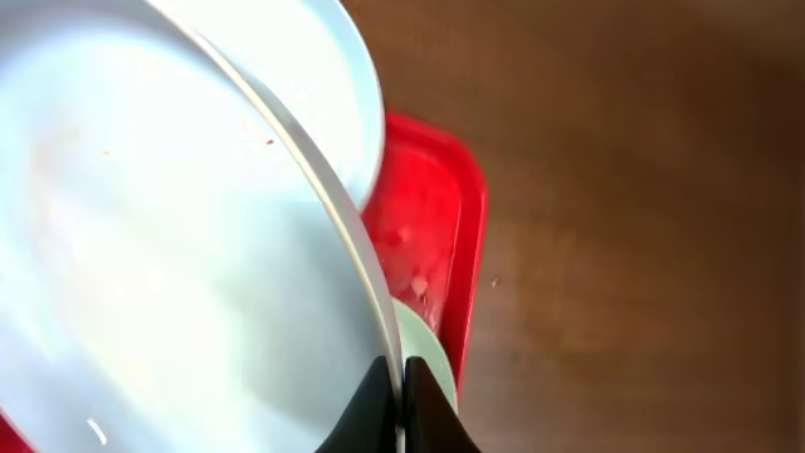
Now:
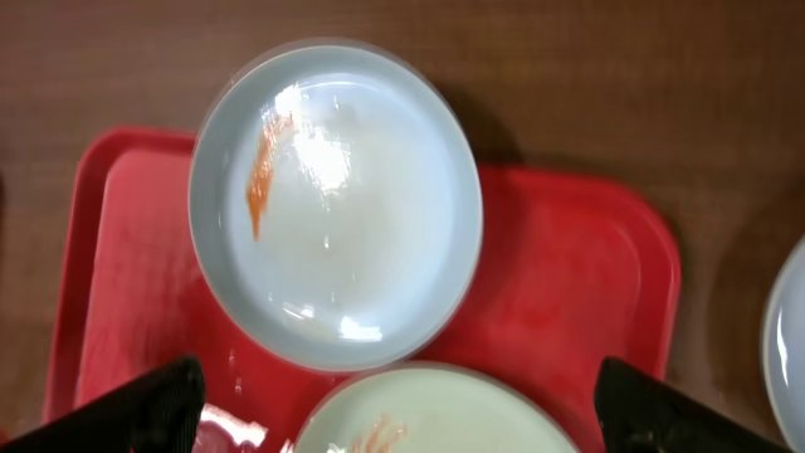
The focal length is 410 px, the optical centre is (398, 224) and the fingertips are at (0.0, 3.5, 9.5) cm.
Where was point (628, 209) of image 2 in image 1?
[459, 155]
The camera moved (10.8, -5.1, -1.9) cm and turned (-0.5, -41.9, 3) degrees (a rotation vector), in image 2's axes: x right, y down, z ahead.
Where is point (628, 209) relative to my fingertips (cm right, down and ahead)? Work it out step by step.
Match in image 1: (459, 155)
Lens distortion: small
With the camera's turn undone = (459, 155) rotated by (0.5, 41.9, -3) degrees = (886, 97)
Parallax in x = 886 - 628 = 258 px
Pixels from centre = 886 - 398 = 488 px
Depth = (focal length * move right - pixels from centre * move ahead) / parallax = (410 * 10.8 - 488 * (-1.9)) / 258 = (4428 - (-927.2)) / 258 = 5355.2 / 258 = 20.8 cm
Right of the camera = (x - centre x) * depth / focal length = (628 - 398) * 20.8 / 410 = 11.7 cm
Down from the camera = (y - centre y) * depth / focal length = (209 - 224) * 20.8 / 410 = -0.8 cm
From the fingertips = (right, down, depth) - fingertips = (11.7, -0.8, 20.8) - (0.0, 3.5, 9.5) = (11.7, -4.3, 11.3) cm
Between the fingers? no
